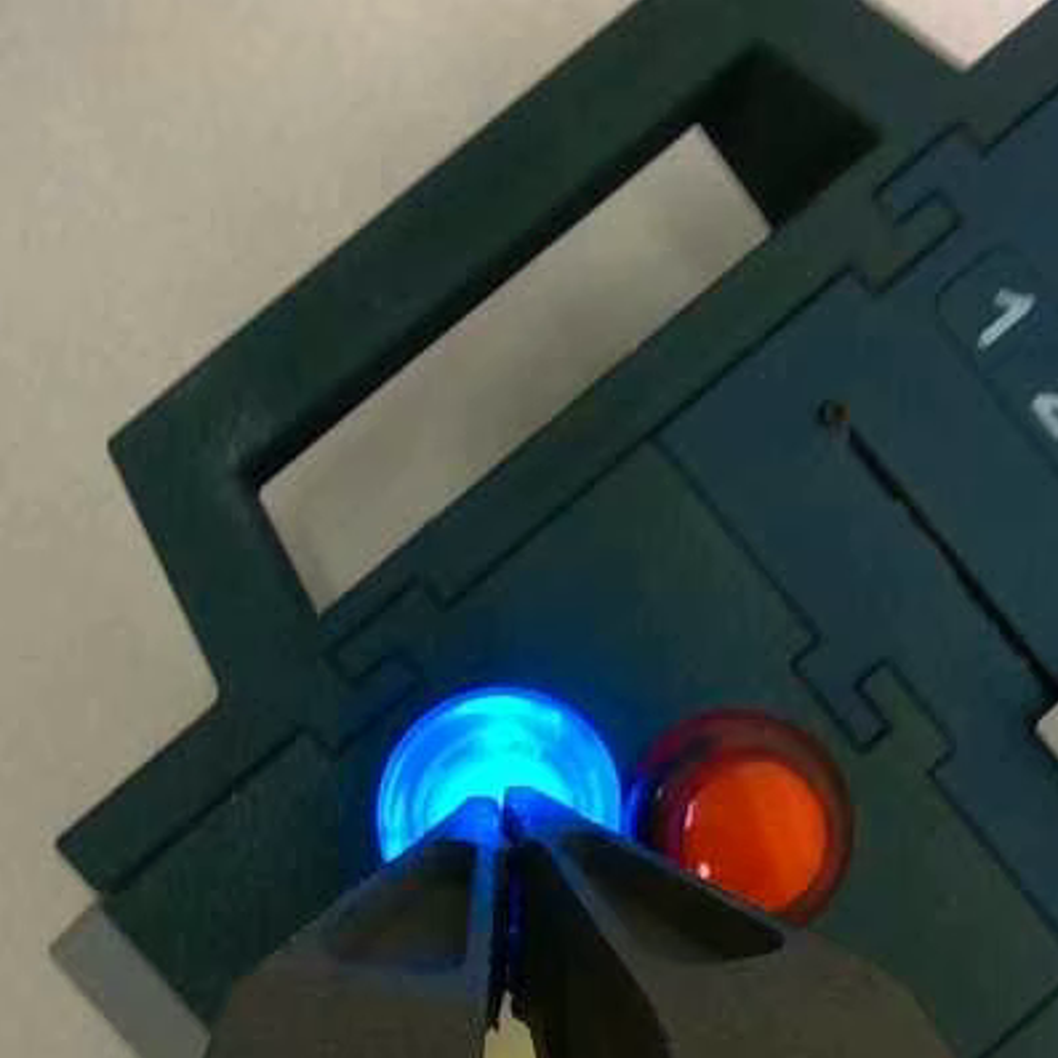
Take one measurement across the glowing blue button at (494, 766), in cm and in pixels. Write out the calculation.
True span ≈ 3.2 cm
Edge pixels: (378, 781), (611, 751)
Span in pixels = sqrt((611 - 378)^2 + (781 - 751)^2) = 235 px
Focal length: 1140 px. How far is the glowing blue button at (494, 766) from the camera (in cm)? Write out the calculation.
Distance from the camera = focal length * true span / span in pixels = 1140 * 3.2 / 235 = 15.5 cm
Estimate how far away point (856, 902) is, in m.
0.160
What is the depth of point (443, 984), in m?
0.086
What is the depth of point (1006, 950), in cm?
16.1
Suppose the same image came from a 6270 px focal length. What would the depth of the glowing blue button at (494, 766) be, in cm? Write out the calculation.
Distance from the camera = focal length * true span / span in pixels = 6270 * 3.2 / 235 = 85.4 cm
